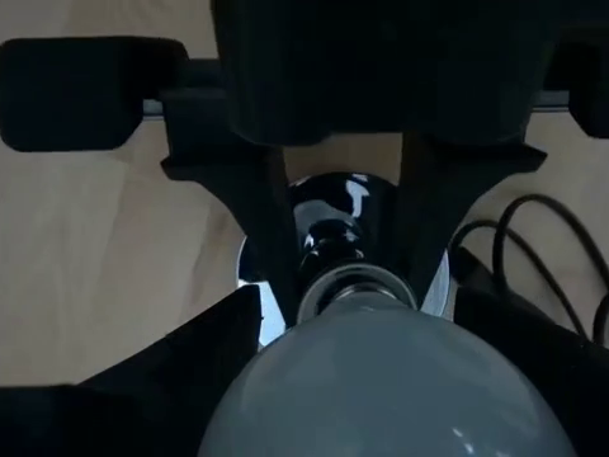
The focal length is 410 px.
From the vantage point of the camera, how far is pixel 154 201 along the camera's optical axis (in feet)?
0.66

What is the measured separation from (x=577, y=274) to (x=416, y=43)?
20.2 centimetres

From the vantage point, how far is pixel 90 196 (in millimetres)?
203

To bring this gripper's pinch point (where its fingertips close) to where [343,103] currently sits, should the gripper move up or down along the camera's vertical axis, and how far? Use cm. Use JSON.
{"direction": "up", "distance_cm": 3.6}

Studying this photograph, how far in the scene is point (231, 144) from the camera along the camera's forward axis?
4.48 inches

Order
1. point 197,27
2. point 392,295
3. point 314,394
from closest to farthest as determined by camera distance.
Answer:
point 314,394 < point 392,295 < point 197,27

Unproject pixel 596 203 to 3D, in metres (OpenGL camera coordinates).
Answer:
(0.145, 0.012, -0.198)

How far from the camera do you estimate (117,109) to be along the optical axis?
4.04 inches

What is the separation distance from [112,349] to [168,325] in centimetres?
3.3

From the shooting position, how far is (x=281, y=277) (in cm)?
14.1

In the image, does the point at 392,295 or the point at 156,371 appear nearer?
the point at 156,371

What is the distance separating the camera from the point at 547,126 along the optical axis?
0.19 m

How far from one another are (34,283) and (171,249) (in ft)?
0.24

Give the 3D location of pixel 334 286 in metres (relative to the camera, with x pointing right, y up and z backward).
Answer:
(0.009, -0.017, -0.124)

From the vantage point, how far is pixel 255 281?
204 millimetres

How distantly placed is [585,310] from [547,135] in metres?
0.09

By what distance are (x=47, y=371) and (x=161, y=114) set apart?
0.583 ft

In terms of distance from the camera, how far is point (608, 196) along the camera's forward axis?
0.648 feet

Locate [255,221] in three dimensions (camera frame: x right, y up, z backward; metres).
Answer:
(-0.015, 0.002, -0.129)

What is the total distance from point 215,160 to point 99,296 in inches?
5.45

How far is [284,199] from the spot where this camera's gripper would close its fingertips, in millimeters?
44

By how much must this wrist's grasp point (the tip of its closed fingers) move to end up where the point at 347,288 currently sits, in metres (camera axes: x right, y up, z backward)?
(-0.001, 0.001, -0.013)

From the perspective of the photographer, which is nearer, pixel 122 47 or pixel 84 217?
pixel 122 47

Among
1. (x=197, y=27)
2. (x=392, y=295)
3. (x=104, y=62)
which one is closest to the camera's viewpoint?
(x=104, y=62)

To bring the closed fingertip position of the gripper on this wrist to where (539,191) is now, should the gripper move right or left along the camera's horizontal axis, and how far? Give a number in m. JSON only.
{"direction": "right", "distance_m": 0.101}

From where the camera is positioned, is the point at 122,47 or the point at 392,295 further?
the point at 392,295

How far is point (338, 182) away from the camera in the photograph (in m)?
0.18
